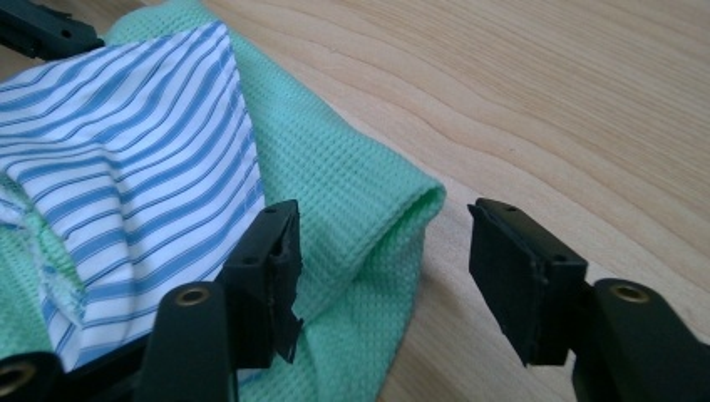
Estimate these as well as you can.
(1) Could you check which is nearer to the camera, the striped cloth located at <134, 185> or the surface at <444, 136>?
A: the surface at <444, 136> B: the striped cloth located at <134, 185>
Solution: B: the striped cloth located at <134, 185>
(2) Depth of the green cloth located at <369, 218> from the viewer?
A: 12.8 centimeters B: 8.8 centimeters
Solution: B: 8.8 centimeters
(3) Which is closer: the surface at <221, 69>, the surface at <267, 230>?
A: the surface at <221, 69> B: the surface at <267, 230>
Solution: B: the surface at <267, 230>
(4) depth check: the surface at <317, 66> beyond the surface at <158, 230>?
A: No B: Yes
Solution: B: Yes
(5) I'd like the distance from the camera to the surface at <648, 34>.
A: 36.4 centimeters B: 16.9 centimeters C: 78.3 centimeters
Solution: B: 16.9 centimeters
(6) What is the depth value of the surface at <566, 64>?
A: 4.4 centimeters B: 16.3 centimeters C: 2.3 centimeters D: 8.5 centimeters
Solution: B: 16.3 centimeters
